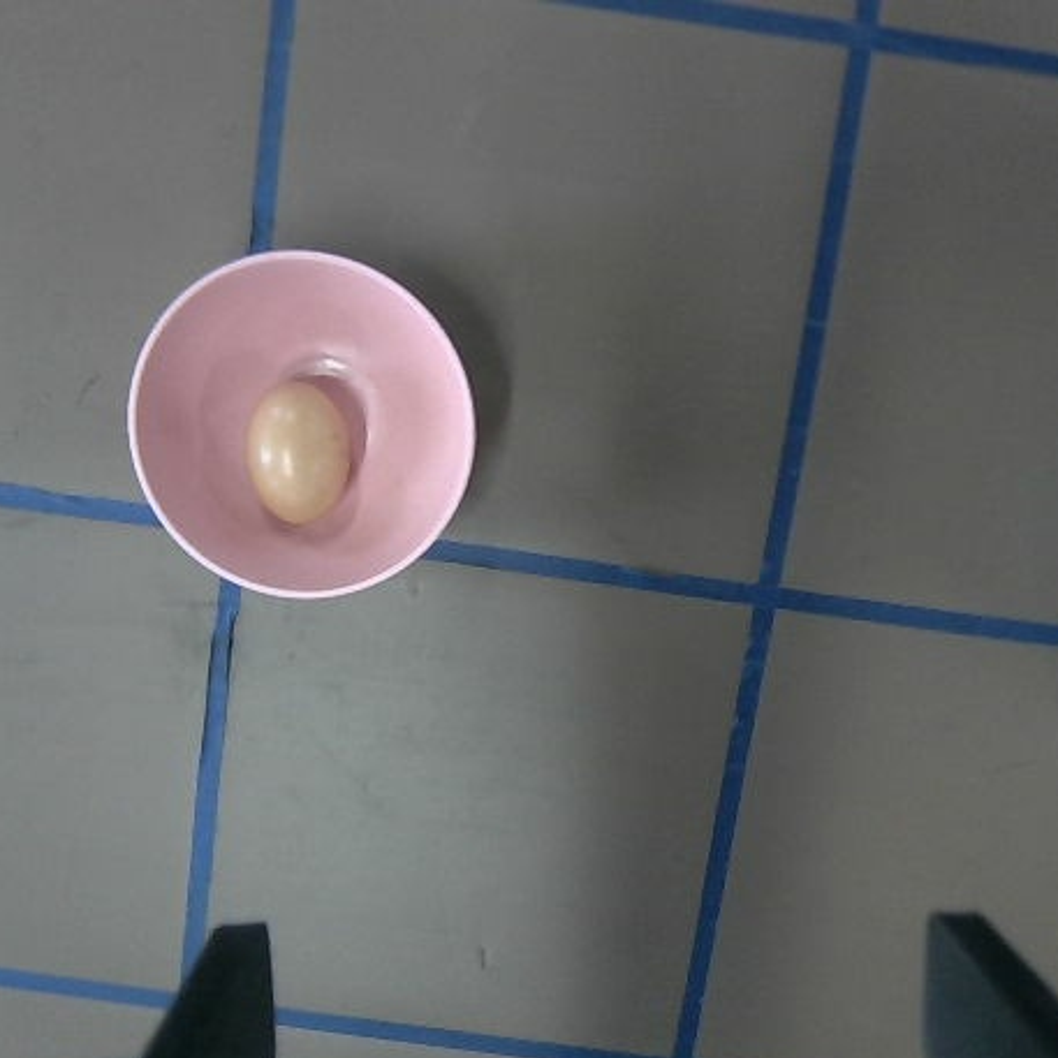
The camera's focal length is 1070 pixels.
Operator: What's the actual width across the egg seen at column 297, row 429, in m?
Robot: 0.044 meters.
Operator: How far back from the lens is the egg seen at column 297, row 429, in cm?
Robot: 45.1 centimeters.
